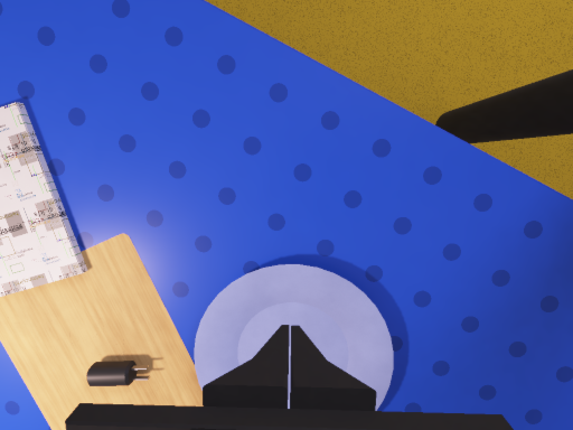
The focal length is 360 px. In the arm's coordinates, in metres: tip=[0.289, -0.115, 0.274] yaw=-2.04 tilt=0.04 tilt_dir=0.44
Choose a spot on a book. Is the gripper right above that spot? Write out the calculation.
Book: pixel (30, 212)
Going straight down, the gripper lands at: (300, 218)
Offset right in the picture ~ -0.291 m
Offset up in the picture ~ 0.002 m
Picture right, in the arm's axes = (cos(yaw), sin(yaw)) = (cos(-2.04), sin(-2.04)) = (-0.452, -0.892)
Picture up, in the arm's axes = (-sin(yaw), cos(yaw)) = (0.892, -0.452)
Move = offset right * picture right + offset up * picture up = -0.291 * (-0.452, -0.892) + 0.002 * (0.892, -0.452) = (0.133, 0.259) m
Target = tip + move = (0.289, -0.115) + (0.133, 0.259) = (0.422, 0.144) m
Length of the move = sqrt(0.133**2 + 0.259**2) = 0.291 m
Lined up (within 0.02 m)? 0.291 >= 0.02, so no
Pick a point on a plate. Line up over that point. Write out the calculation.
Plate: pixel (306, 305)
Going straight down, the gripper lands at: (300, 218)
Offset right in the picture ~ 0.008 m
Offset up in the picture ~ -0.095 m
Picture right, in the arm's axes = (cos(yaw), sin(yaw)) = (cos(-2.04), sin(-2.04)) = (-0.452, -0.892)
Picture up, in the arm's axes = (-sin(yaw), cos(yaw)) = (0.892, -0.452)
Move = offset right * picture right + offset up * picture up = 0.008 * (-0.452, -0.892) + (-0.095) * (0.892, -0.452) = (-0.088, 0.036) m
Target = tip + move = (0.289, -0.115) + (-0.088, 0.036) = (0.201, -0.079) m
Length of the move = sqrt((-0.088)**2 + 0.036**2) = 0.095 m
Lined up before moving (within 0.02 m)? 0.095 >= 0.02, so no
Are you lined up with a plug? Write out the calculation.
Plug: pixel (114, 373)
Going straight down, the gripper lands at: (300, 218)
Offset right in the picture ~ -0.201 m
Offset up in the picture ~ -0.174 m
Picture right, in the arm's axes = (cos(yaw), sin(yaw)) = (cos(-2.04), sin(-2.04)) = (-0.452, -0.892)
Picture up, in the arm's axes = (-sin(yaw), cos(yaw)) = (0.892, -0.452)
Move = offset right * picture right + offset up * picture up = -0.201 * (-0.452, -0.892) + (-0.174) * (0.892, -0.452) = (-0.064, 0.258) m
Target = tip + move = (0.289, -0.115) + (-0.064, 0.258) = (0.225, 0.143) m
Length of the move = sqrt((-0.064)**2 + 0.258**2) = 0.266 m
Lined up (within 0.02 m)? 0.266 >= 0.02, so no
